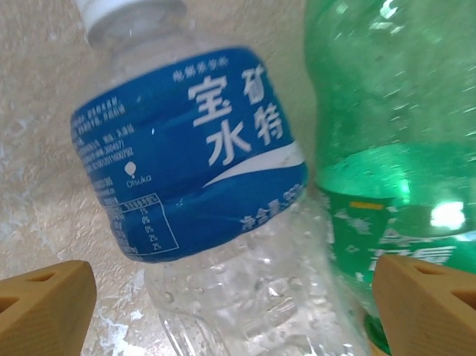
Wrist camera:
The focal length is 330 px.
Q: Report the depth value at the green bottle located at <400, 121>.
A: Approximately 98 millimetres.
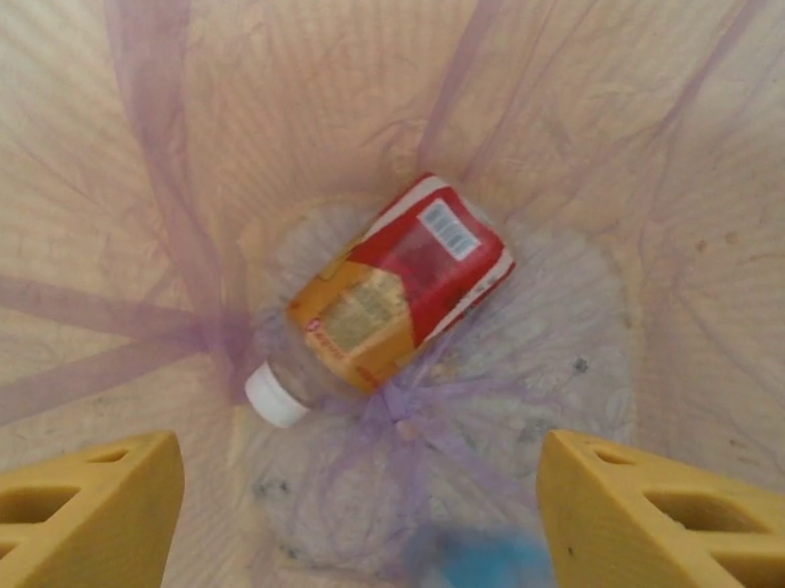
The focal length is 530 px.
Q: Report the depth value at the red-labelled bottle located at <393, 289>.
A: Approximately 214 millimetres.
